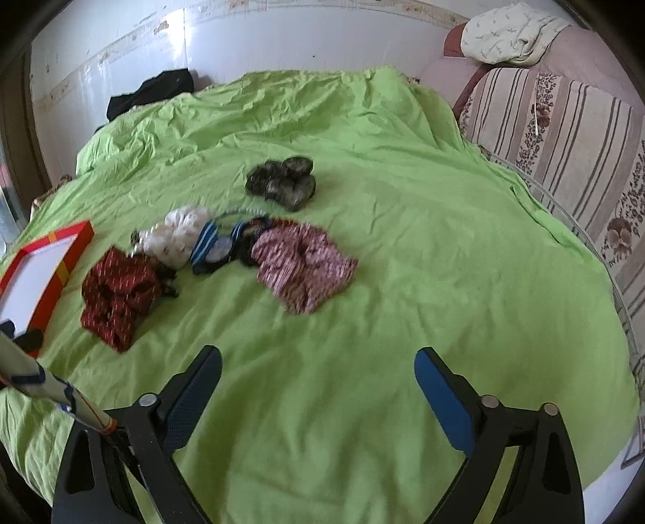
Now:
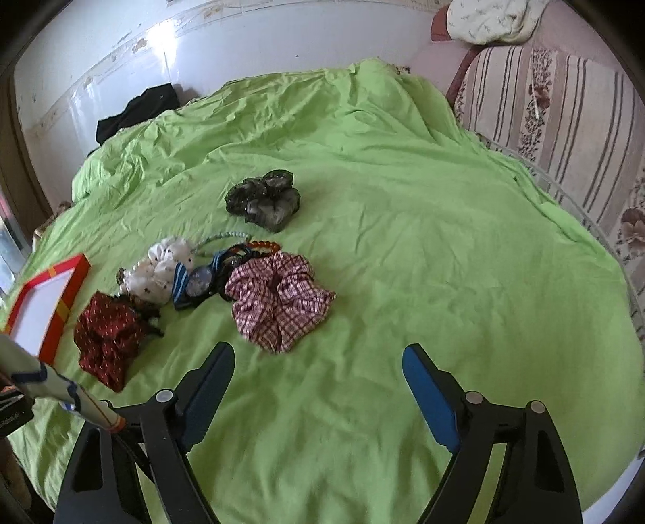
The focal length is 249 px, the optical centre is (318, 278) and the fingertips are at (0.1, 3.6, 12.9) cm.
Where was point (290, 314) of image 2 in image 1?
[316, 276]
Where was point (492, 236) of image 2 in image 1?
[493, 233]
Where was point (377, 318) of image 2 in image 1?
[393, 288]
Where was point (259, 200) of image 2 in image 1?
[281, 180]
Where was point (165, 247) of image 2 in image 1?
[185, 213]
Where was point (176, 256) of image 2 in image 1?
[197, 222]
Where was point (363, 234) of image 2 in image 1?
[377, 220]
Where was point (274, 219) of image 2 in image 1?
[292, 199]
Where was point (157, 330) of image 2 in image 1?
[171, 291]
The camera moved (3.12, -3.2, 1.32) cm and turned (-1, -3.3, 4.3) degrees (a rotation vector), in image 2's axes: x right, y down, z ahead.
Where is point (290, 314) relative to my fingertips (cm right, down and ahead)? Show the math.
In image 1: (316, 276)
Lens distortion: small
Without the rotation = (316, 276) rotated by (1, 3.3, -4.3) degrees = (330, 271)
Parallax in y = 271 − 314 = -43 px
Pixels from centre = 271 − 278 = -7 px
Depth = (focal length × move down − pixels from centre × move ahead) / parallax = (249 × (-3.2) − (-7) × 1.32) / (-43) = (-796.8 − (-9.24)) / (-43) = -787.56 / (-43) = 18.3 cm
Right of the camera = (x − centre x) × depth / focal length = (290 − 318) × 18.3 / 249 = -2.1 cm
Down from the camera = (y − centre y) × depth / focal length = (314 − 278) × 18.3 / 249 = 2.6 cm
From the fingertips = (right, down, depth) − fingertips = (-2.1, 2.6, 18.3) − (0.1, 3.6, 12.9) = (-2.2, -1.0, 5.4) cm
Is that point where the fingertips would close? no
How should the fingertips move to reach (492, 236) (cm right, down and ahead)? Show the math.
In image 1: (493, 233)
Lens distortion: too large to triangulate
Depth ≈ 23.3 cm
Right of the camera ≈ 20.2 cm
Down from the camera ≈ -4.8 cm
From the fingertips = (right, down, depth) − fingertips = (20.2, -4.8, 23.3) − (0.1, 3.6, 12.9) = (20.1, -8.4, 10.4) cm
Is that point where the fingertips would close? no
